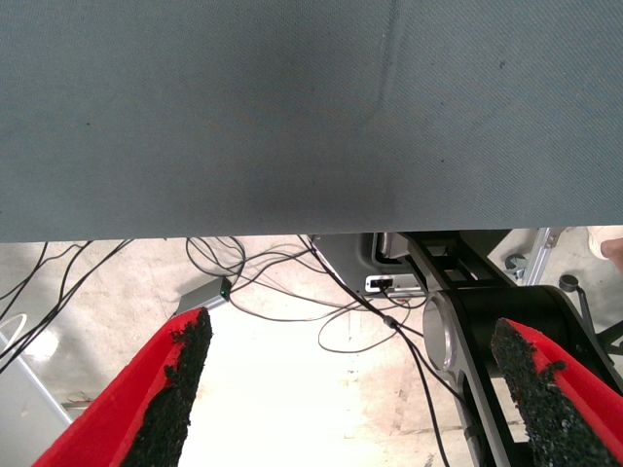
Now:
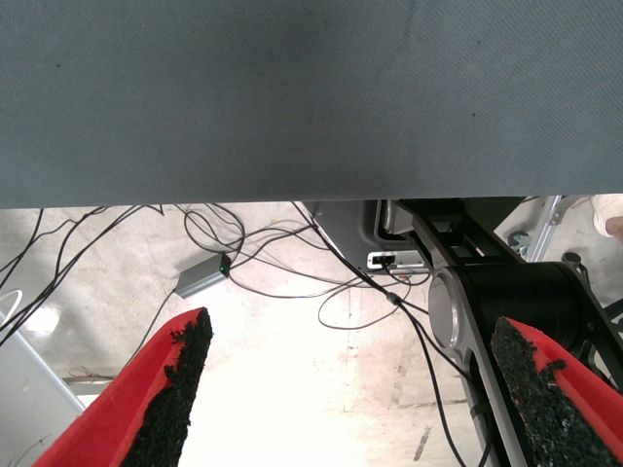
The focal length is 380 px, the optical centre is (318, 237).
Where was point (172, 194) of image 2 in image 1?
[180, 229]
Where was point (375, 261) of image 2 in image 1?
[373, 284]
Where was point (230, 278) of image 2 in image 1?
[230, 302]
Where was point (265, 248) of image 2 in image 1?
[265, 272]
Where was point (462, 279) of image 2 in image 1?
[454, 303]
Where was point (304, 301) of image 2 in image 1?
[303, 324]
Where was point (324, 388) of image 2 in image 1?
[324, 414]
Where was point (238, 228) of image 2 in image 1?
[239, 251]
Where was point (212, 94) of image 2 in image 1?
[216, 146]
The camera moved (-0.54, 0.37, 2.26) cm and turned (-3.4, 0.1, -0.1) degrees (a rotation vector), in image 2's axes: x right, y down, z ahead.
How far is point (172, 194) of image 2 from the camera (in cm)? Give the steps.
Match in image 1: (180, 229)
Lens distortion: small
Corrected for the turn = (180, 229) rotated by (3.4, -0.1, 0.1) degrees = (179, 206)
Disparity in y = 206 - 194 = 12 px
Pixels from centre = 206 - 237 = -31 px
Depth = (focal length * move down - pixels from centre * move ahead) / disparity = (380 * 0.37 - (-31) * 2.26) / 12 = (140.6 - (-70.06)) / 12 = 210.66 / 12 = 17.6 cm
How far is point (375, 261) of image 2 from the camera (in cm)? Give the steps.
Match in image 1: (373, 284)
Lens distortion: small
Corrected for the turn = (373, 284) rotated by (3.4, -0.1, 0.1) degrees = (372, 261)
Disparity in x = 372 - 375 = -3 px, too small to triangulate
Depth by eye: about 97.9 cm
